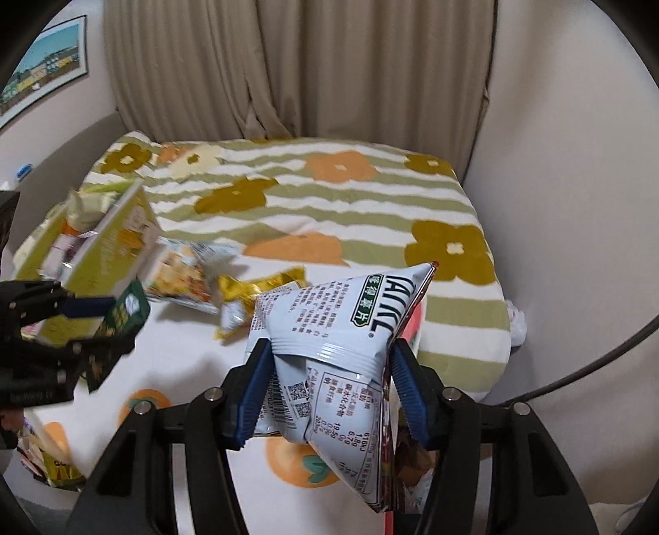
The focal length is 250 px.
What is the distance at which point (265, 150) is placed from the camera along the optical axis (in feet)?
3.327

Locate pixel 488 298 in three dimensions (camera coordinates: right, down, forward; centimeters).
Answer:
(37.1, 4.2, 50.8)

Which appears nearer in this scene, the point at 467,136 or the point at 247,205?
the point at 247,205

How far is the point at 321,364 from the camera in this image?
0.340 feet

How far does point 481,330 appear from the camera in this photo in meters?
0.469

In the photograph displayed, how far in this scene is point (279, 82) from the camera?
938 millimetres

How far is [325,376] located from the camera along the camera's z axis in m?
0.102

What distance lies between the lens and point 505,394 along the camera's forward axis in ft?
1.935

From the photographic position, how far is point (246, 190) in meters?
0.795

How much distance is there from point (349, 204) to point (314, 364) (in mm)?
723

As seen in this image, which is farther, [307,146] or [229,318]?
[307,146]

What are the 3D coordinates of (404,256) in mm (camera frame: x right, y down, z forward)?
(187, -61, 614)

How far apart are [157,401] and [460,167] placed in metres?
1.427

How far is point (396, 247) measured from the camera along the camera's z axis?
2.083 ft

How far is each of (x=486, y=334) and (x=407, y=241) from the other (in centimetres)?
31.8

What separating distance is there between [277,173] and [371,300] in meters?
0.893

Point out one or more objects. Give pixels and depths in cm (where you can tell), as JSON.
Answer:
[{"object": "green cardboard box", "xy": [111, 243]}, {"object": "green packet", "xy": [124, 317], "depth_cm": 13.5}, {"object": "clear cracker bag", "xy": [181, 276]}, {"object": "white chip bag", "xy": [338, 313], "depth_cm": 11.3}, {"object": "flowered striped blanket", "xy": [330, 198], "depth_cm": 79.0}, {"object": "gold packet", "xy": [255, 288]}]

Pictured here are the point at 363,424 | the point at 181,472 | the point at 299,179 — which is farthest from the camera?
the point at 299,179
